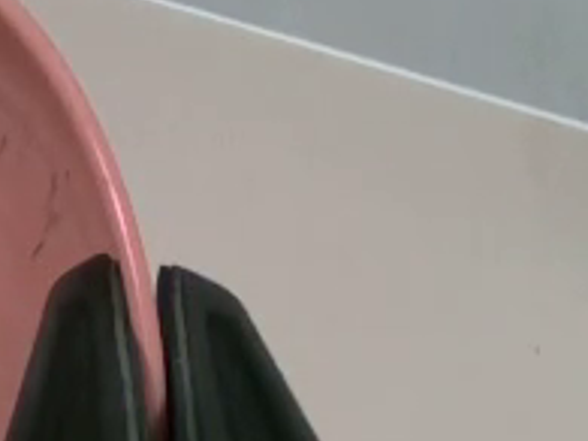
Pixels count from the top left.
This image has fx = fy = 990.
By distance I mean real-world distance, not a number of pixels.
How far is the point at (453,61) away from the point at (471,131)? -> Estimated: 1.9 inches.
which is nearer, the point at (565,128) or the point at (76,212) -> Closer: the point at (76,212)
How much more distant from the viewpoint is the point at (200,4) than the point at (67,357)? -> About 24.6 inches.
